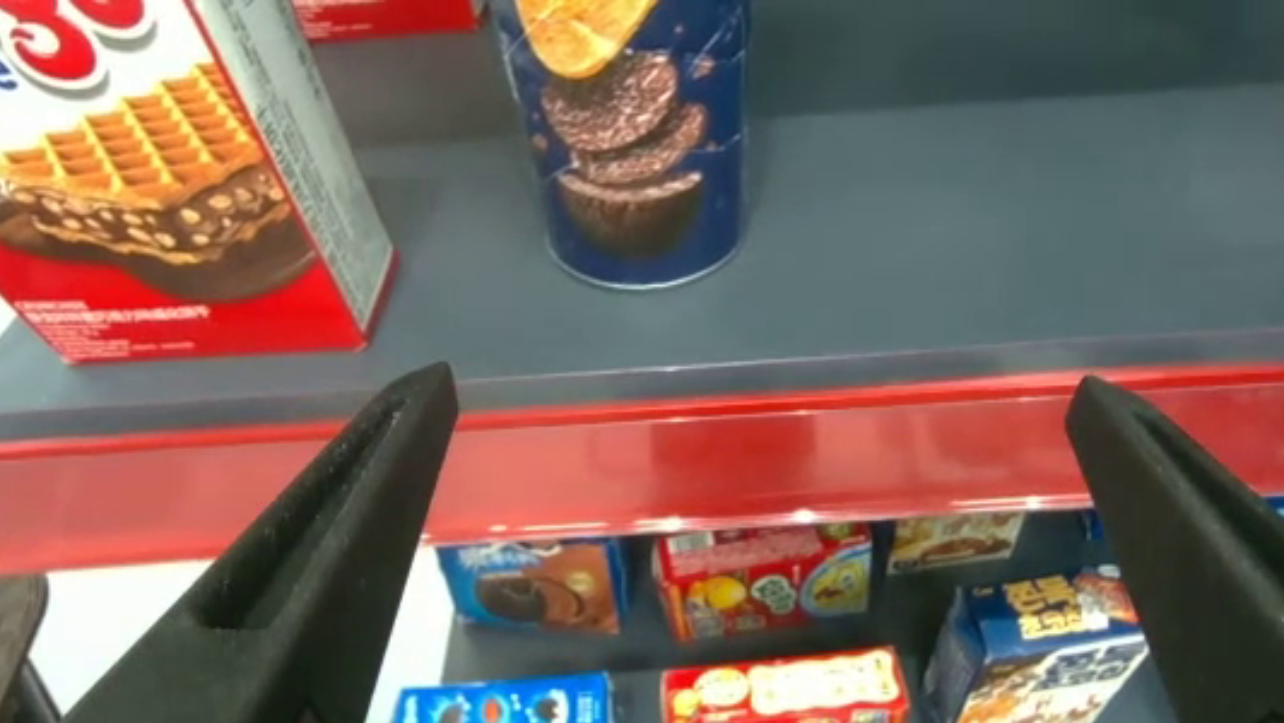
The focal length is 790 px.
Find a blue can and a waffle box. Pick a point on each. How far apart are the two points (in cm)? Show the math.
Blue can: pixel (627, 68), depth ≈ 19.9 cm
Waffle box: pixel (150, 201), depth ≈ 20.1 cm
Offset in the image plane ≈ 12.8 cm
Depth offset = 20.1 - 19.9 = 0.2 cm
Distance = √(offset in the image plane² + depth offset²) = √(12.8² + 0.2²) = 12.8 cm
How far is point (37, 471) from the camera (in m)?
0.229
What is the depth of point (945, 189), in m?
0.272
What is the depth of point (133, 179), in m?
0.196
